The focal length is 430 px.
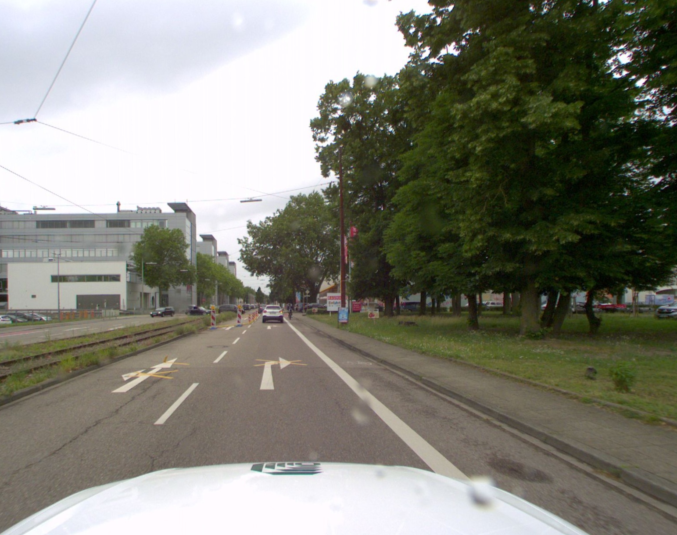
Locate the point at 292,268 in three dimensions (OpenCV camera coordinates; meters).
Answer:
(-7.87, 0.17, 68.69)

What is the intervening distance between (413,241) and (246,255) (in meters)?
55.1

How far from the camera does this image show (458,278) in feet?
62.9

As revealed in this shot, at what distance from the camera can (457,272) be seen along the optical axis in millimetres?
20353

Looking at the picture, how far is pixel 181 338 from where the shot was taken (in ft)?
66.5

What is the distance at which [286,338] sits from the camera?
67.8 ft

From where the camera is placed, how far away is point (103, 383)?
8.14 metres

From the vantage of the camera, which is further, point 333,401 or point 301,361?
point 301,361

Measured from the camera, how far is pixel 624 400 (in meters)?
6.17

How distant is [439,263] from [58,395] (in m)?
16.1

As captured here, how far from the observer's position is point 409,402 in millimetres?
6878

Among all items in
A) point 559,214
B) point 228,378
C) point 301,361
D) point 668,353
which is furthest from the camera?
point 559,214

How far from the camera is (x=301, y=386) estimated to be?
7962mm

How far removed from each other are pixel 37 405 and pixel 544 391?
8.23m

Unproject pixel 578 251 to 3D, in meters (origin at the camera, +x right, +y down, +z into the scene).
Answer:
(8.82, -0.53, 17.58)

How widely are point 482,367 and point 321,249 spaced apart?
6293 centimetres

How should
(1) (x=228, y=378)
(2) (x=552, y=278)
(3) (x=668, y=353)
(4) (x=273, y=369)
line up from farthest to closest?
(2) (x=552, y=278)
(3) (x=668, y=353)
(4) (x=273, y=369)
(1) (x=228, y=378)

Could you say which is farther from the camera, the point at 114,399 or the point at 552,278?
the point at 552,278

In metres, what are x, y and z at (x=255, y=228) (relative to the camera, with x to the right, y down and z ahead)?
(-14.83, -6.65, 73.42)

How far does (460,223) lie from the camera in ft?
62.0

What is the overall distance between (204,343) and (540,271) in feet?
44.3

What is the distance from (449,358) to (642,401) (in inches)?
195
